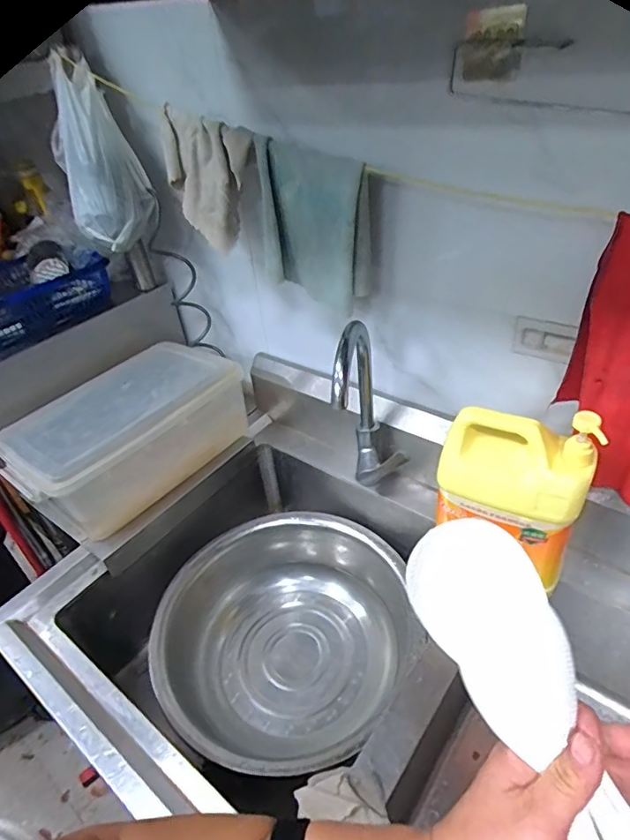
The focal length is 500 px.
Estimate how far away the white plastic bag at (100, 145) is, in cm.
90.4
